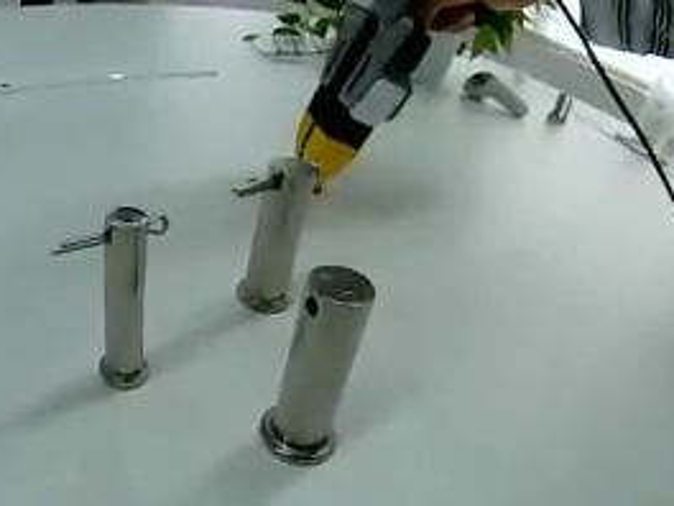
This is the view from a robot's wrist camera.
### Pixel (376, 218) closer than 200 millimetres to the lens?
No.

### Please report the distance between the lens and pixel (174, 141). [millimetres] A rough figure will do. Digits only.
387

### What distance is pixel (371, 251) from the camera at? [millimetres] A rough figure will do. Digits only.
312

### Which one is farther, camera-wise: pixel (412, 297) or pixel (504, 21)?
pixel (504, 21)

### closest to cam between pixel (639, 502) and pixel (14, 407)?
pixel (14, 407)

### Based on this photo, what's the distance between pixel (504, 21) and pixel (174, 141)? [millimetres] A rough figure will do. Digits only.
709

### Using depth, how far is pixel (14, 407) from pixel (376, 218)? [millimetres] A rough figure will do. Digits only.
254

